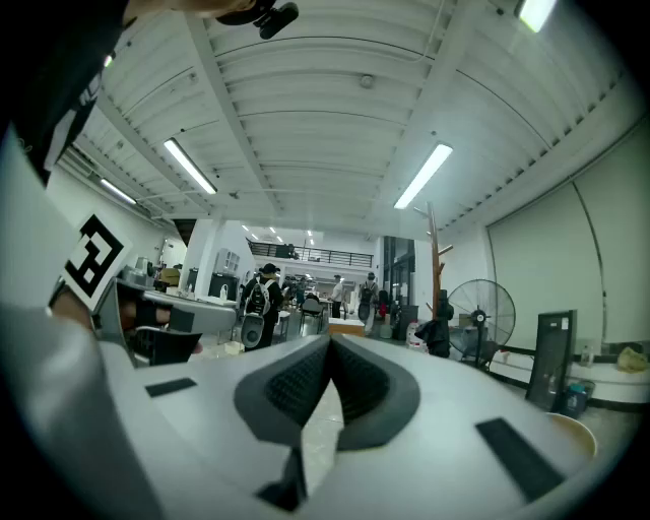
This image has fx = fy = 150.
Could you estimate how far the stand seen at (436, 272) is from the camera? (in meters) 0.66
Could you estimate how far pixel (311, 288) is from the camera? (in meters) 6.13
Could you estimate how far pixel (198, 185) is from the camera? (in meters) 2.45
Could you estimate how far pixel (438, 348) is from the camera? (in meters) 0.48
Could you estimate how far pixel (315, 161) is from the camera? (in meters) 1.98
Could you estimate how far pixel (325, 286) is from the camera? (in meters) 6.18
